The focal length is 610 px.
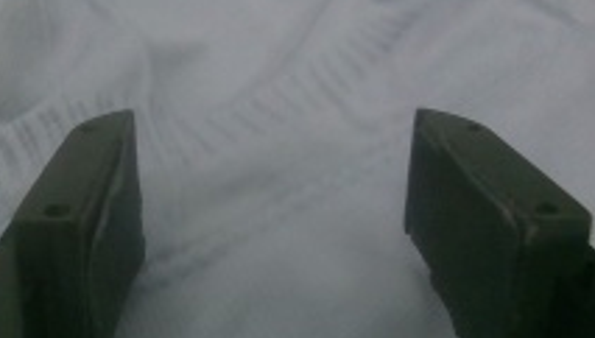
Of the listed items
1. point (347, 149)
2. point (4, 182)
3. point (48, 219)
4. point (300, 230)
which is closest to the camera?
point (48, 219)

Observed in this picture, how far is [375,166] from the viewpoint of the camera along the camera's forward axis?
6.47 inches

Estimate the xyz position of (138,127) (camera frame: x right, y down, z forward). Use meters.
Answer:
(-0.042, -0.011, 0.154)

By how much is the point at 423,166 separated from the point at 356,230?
51 mm

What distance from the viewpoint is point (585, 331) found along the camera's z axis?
0.076m

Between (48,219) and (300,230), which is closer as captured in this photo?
(48,219)

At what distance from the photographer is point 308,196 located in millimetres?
153

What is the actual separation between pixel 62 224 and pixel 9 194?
0.062 metres

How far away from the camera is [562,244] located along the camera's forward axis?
7.7 centimetres

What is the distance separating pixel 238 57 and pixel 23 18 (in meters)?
0.060

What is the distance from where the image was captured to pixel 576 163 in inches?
7.76

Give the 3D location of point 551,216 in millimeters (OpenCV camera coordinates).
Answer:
(30, 5, 78)

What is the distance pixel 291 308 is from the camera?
0.130 metres

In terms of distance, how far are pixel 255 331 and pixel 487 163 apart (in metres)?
0.060

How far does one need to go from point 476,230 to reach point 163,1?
12.3 cm

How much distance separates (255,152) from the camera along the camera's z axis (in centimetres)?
15.9

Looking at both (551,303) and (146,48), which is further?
(146,48)

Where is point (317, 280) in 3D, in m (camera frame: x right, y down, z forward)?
(0.004, 0.024, 0.136)

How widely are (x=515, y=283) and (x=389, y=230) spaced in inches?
2.85

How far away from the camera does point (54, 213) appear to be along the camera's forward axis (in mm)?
74

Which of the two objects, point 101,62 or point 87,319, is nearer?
point 87,319

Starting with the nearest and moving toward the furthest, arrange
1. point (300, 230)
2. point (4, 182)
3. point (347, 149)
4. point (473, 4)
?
1. point (4, 182)
2. point (300, 230)
3. point (347, 149)
4. point (473, 4)

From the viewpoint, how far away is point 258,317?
127 millimetres
